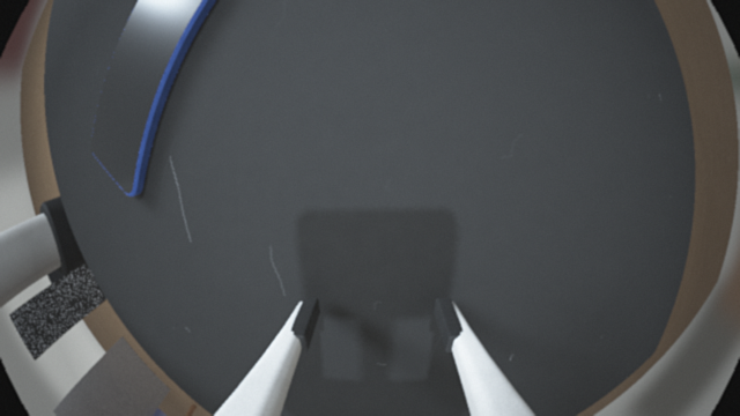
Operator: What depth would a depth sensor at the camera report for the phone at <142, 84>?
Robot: Depth: 7.5 cm.
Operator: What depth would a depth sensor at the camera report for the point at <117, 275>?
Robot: Depth: 12.2 cm.
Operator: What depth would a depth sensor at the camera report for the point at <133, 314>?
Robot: Depth: 13.4 cm.
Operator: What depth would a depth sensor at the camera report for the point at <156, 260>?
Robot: Depth: 11.2 cm.
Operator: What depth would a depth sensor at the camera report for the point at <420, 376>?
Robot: Depth: 12.3 cm.
